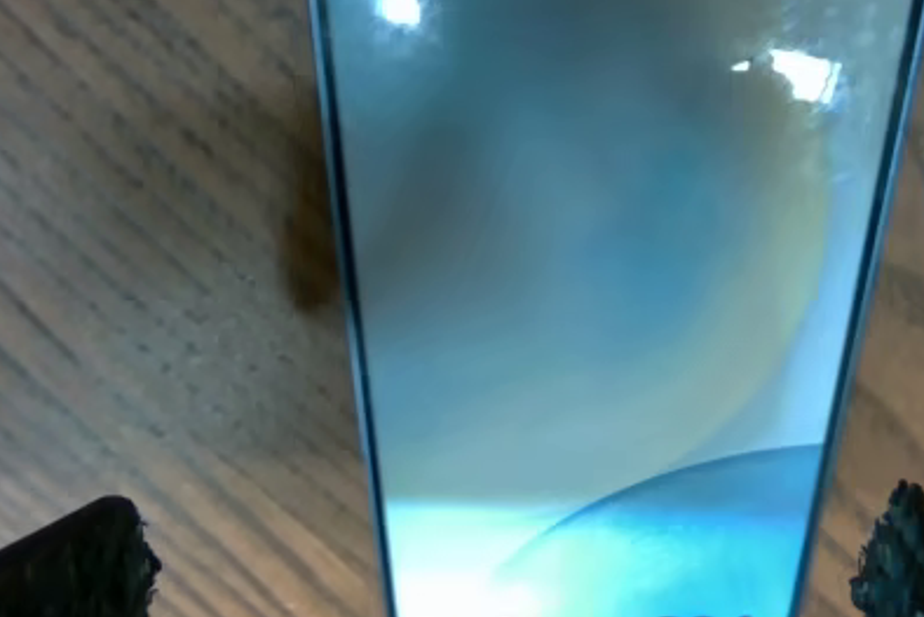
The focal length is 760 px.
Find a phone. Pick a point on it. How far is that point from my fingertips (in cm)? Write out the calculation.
Where the fingertips would meet: pixel (512, 542), depth ≈ 9.5 cm
Phone: pixel (620, 22), depth ≈ 9.4 cm
Forward = object depth - fingertip depth = 9.4 - 9.5 = -0.1 cm
Right of the fingertips ≈ 1.3 cm
Down from the fingertips ≈ -6.5 cm
Distance = √(forward² + right² + down²) = √((-0.1)² + 1.3² + (-6.5)²) = 6.6 cm
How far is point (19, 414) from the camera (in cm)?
12.9
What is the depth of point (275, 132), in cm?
10.9
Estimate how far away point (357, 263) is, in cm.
10.8
